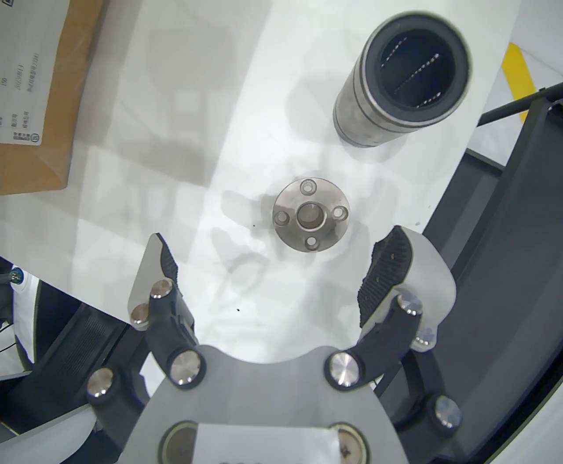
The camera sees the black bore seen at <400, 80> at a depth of 4.7 inches.
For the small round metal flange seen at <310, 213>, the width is 2.2 inches.
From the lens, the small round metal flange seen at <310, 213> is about 6.2 inches away.
